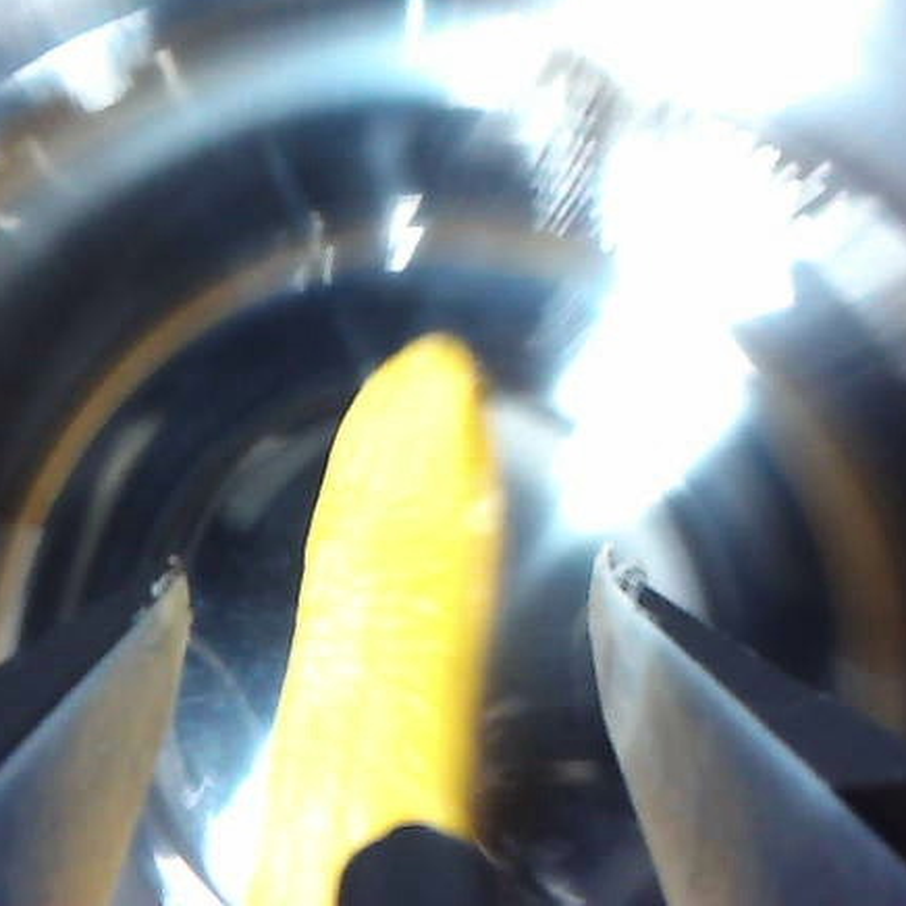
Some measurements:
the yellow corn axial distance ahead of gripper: 4.2 cm.
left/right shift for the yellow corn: 0.2 cm left.
